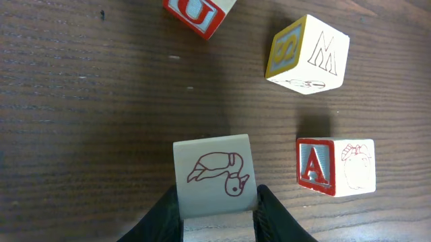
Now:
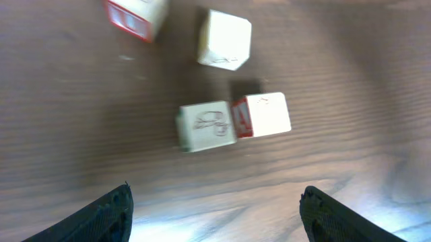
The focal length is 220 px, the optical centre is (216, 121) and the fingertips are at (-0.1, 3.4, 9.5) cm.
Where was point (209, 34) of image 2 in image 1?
[299, 46]
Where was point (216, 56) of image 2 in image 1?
[296, 76]
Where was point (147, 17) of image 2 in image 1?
[224, 8]
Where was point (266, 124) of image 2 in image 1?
[350, 181]
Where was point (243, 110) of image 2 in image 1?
[319, 155]
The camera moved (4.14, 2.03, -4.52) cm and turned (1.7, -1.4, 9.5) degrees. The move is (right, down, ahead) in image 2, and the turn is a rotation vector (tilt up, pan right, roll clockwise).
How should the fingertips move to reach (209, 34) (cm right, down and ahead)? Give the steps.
In image 1: (299, 46)
Lens distortion: small
With the camera's turn undone = (299, 46) rotated by (-1.7, 1.4, -9.5) degrees = (291, 40)
Shift in x = 291 - 209 = 82 px
Pixels from centre = 291 - 216 = 75 px
Depth = (focal length * move right - pixels from centre * move ahead) / shift = (220 * 4.14 - 75 * (-4.52)) / 82 = (910.8 - (-339)) / 82 = 1249.8 / 82 = 15.2 cm
Right of the camera = (x - centre x) * depth / focal length = (209 - 216) * 15.2 / 220 = -0.5 cm
Down from the camera = (y - centre y) * depth / focal length = (34 - 121) * 15.2 / 220 = -6.0 cm
Offset = (right, down, depth) - fingertips = (-0.5, -6.0, 15.2) - (-0.1, 3.4, 9.5) = (-0.4, -9.4, 5.7) cm
If I closed now, would that point be between the fingertips? no
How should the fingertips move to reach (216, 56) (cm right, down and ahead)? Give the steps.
In image 1: (296, 76)
Lens distortion: small
With the camera's turn undone = (296, 76) rotated by (-1.7, 1.4, -9.5) degrees = (294, 69)
Shift in x = 294 - 216 = 78 px
Pixels from centre = 294 - 216 = 78 px
Depth = (focal length * move right - pixels from centre * move ahead) / shift = (220 * 4.14 - 78 * (-4.52)) / 78 = (910.8 - (-352.56)) / 78 = 1263.36 / 78 = 16.2 cm
Right of the camera = (x - centre x) * depth / focal length = (216 - 216) * 16.2 / 220 = 0.0 cm
Down from the camera = (y - centre y) * depth / focal length = (56 - 121) * 16.2 / 220 = -4.8 cm
Offset = (right, down, depth) - fingertips = (0.0, -4.8, 16.2) - (-0.1, 3.4, 9.5) = (0.1, -8.2, 6.7) cm
If I closed now, would that point be between the fingertips? no
